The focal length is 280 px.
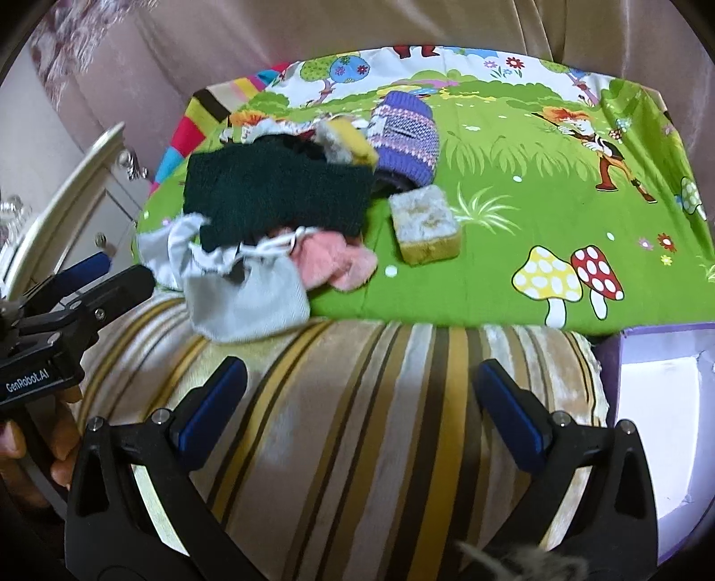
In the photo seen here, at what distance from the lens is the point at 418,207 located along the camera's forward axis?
0.709 ft

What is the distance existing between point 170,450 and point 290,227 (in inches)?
6.75

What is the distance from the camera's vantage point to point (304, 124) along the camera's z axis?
43.4 centimetres

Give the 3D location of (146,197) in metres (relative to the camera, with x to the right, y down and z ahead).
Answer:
(-0.493, -0.185, 0.472)

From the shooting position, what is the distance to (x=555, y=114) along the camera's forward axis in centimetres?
32.6

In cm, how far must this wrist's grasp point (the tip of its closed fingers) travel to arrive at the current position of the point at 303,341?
4.2

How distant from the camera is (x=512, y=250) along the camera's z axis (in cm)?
20.8

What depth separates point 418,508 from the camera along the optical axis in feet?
0.246

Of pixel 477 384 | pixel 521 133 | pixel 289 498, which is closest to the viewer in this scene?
pixel 289 498

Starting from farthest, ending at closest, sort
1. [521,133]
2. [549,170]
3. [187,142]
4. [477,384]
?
[187,142]
[521,133]
[549,170]
[477,384]

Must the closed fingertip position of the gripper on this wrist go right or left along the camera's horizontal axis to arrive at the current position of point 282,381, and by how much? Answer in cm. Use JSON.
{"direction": "left", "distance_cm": 4.0}

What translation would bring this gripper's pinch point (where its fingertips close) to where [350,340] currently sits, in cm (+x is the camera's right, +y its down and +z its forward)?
(-0.7, -0.2, 1.9)

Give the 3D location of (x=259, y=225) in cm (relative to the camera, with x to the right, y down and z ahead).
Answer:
(-7.4, -3.9, 18.9)

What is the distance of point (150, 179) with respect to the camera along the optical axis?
466mm

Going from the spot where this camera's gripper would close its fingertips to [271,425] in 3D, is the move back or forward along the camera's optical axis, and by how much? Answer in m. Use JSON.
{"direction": "back", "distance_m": 0.020}

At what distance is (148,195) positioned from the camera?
474 millimetres

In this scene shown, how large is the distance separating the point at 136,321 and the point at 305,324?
161mm

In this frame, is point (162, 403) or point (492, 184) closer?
point (162, 403)

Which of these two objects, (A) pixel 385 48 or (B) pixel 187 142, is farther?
(A) pixel 385 48

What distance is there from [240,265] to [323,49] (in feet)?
2.081

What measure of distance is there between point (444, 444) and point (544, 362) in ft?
0.242

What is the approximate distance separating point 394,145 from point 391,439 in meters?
0.239

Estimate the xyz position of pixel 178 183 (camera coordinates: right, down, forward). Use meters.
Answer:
(-0.298, -0.155, 0.361)

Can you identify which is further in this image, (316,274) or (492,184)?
(492,184)

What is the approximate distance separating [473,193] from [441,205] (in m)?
0.068

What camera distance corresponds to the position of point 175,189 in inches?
13.91

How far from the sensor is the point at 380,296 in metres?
0.212
